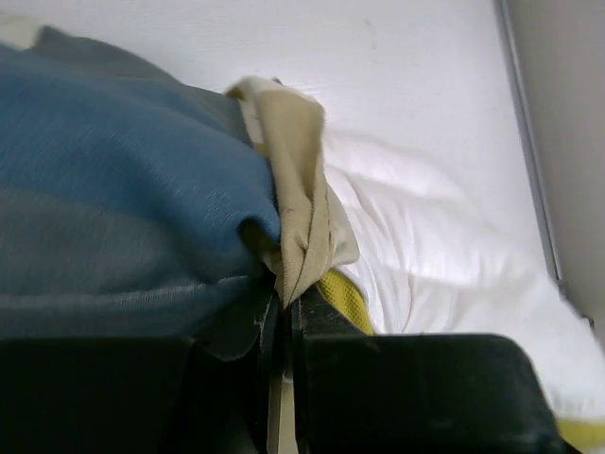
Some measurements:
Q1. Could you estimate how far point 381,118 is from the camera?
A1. The depth is 50.1 cm.

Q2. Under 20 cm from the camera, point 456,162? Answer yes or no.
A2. no

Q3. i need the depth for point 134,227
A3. Its depth is about 14.5 cm.

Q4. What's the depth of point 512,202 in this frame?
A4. The depth is 61.1 cm.

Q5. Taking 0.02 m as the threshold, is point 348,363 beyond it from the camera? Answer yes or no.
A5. yes

